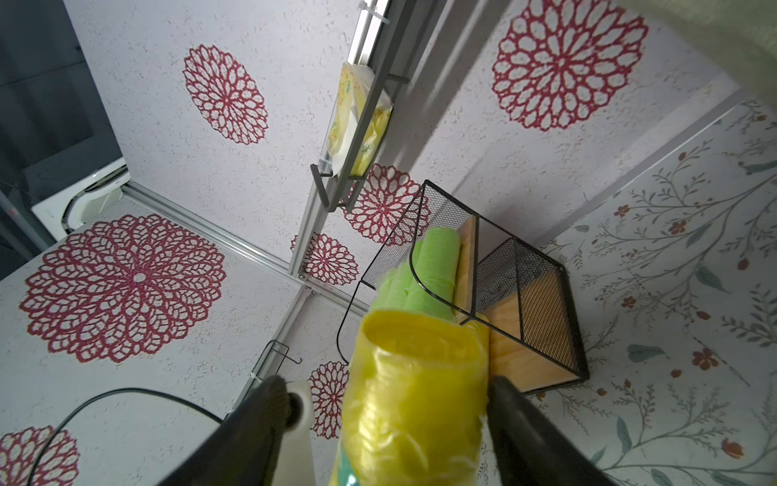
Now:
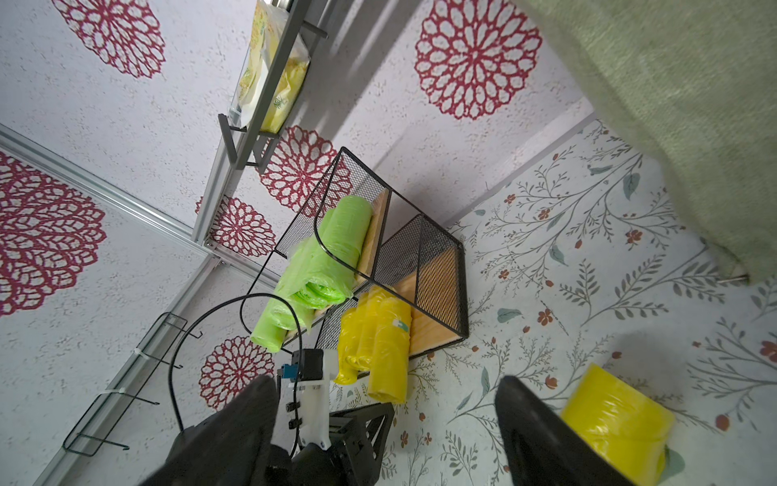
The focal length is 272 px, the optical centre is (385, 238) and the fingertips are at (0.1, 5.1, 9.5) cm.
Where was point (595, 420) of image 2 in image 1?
out of view
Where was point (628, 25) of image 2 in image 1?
out of view
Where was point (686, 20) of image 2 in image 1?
out of view
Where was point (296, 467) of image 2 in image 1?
out of view
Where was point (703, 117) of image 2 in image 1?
out of view
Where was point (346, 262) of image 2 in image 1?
[443, 298]
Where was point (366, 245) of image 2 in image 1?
[459, 278]
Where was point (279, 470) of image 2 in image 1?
out of view
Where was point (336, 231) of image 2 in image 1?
[428, 266]
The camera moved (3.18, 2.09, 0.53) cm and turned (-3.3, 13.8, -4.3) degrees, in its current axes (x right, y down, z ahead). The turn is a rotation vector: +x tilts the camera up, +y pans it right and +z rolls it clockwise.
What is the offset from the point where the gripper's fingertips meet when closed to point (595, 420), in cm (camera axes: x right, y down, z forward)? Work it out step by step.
In image 1: out of view, so can't triangulate
Depth ≈ 18.1 cm
Right of the camera ≈ 14.0 cm
Down from the camera ≈ 11.4 cm
Offset = (right, down, depth) - fingertips = (14.0, 11.4, 18.1) - (0.1, 5.1, 9.5) = (13.9, 6.3, 8.6) cm
If I closed now, would that point be between the fingertips? no
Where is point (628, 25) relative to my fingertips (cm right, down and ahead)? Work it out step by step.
In image 1: out of view, so can't triangulate
Depth ≈ 13.2 cm
Right of the camera ≈ 11.9 cm
Down from the camera ≈ -9.7 cm
Offset = (right, down, depth) - fingertips = (11.9, -9.7, 13.2) - (0.1, 5.1, 9.5) = (11.8, -14.8, 3.7) cm
If I closed now, would that point be between the fingertips? no
